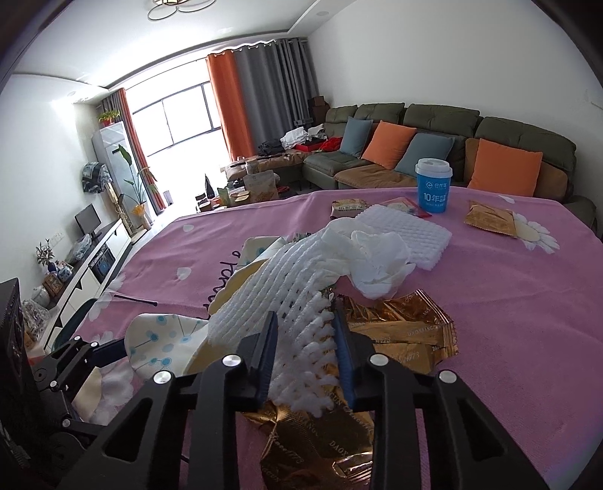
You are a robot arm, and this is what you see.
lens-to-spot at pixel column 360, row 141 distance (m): 1.85
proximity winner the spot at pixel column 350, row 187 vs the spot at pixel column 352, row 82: spot at pixel column 350, row 187
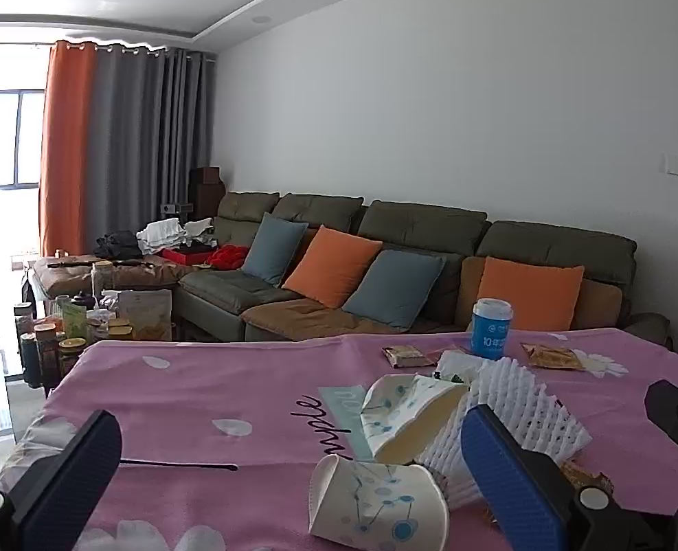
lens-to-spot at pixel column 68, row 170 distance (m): 2.94
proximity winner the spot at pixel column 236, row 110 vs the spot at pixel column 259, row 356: spot at pixel column 259, row 356
